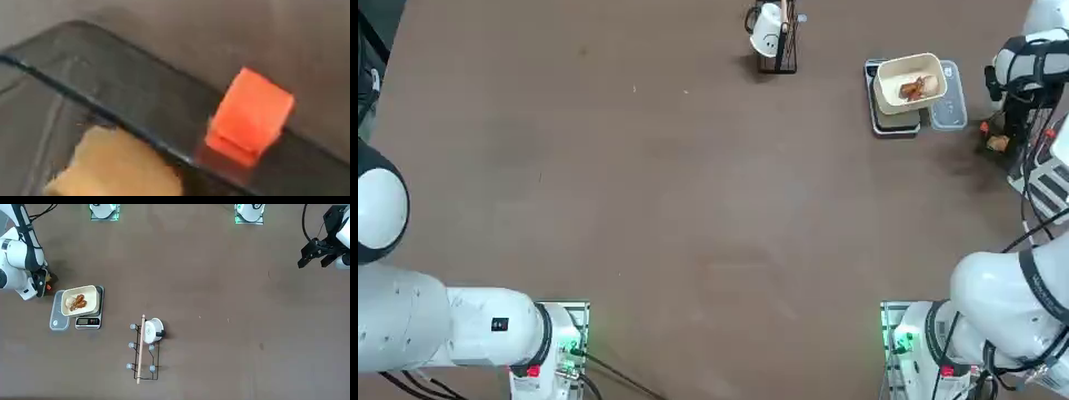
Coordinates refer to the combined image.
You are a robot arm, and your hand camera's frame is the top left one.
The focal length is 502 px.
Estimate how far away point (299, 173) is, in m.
0.130
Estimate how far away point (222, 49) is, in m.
0.142
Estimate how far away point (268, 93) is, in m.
0.113
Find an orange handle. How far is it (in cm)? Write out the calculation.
Position in the image: (249, 115)
Edge pixels: (226, 158), (271, 81)
Span in pixels = sqrt((271 - 226)^2 + (158 - 81)^2) = 89 px
True span ≈ 2.2 cm
Distance = focal length * true span / span in pixels = 502 * 2.2 / 89 = 12.4 cm
